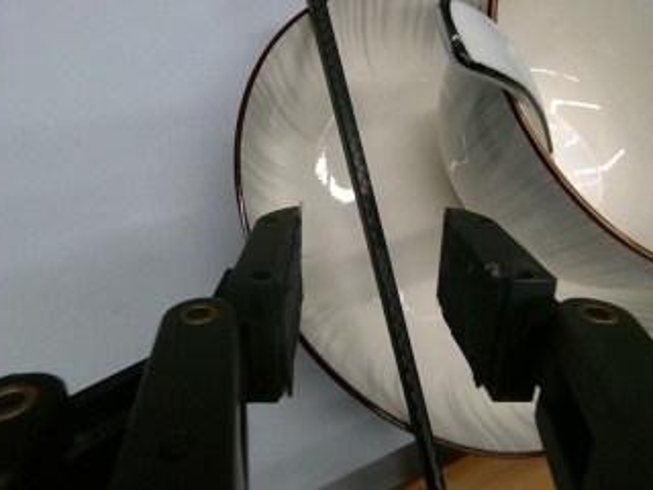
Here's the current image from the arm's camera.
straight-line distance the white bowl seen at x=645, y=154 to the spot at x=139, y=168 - 18.6 centimeters.
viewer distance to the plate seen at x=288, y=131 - 15.6 centimeters.
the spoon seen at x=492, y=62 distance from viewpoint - 9.0 centimeters.
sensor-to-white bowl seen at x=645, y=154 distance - 16.3 centimeters.
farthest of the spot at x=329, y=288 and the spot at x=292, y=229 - The spot at x=329, y=288.
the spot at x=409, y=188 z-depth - 17.3 centimeters.
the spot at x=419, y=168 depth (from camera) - 17.8 centimeters.
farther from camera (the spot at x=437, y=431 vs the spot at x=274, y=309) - The spot at x=437, y=431.
